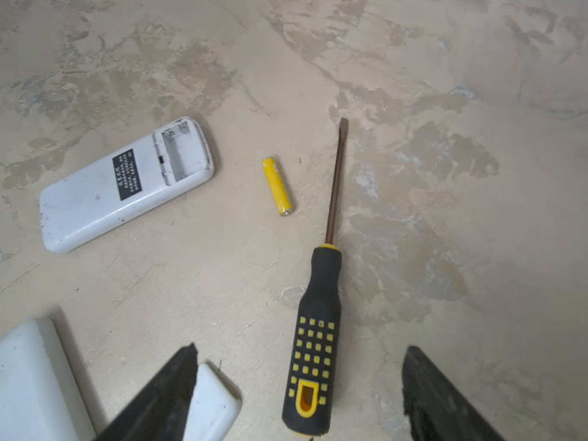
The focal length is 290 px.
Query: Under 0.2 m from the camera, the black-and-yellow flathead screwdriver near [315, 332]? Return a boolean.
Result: True
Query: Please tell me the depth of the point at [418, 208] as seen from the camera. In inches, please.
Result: 7.8
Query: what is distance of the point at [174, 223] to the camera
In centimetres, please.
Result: 22.4
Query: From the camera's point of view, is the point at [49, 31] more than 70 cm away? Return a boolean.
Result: False
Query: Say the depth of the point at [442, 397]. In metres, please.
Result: 0.074
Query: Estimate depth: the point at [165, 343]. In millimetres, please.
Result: 200
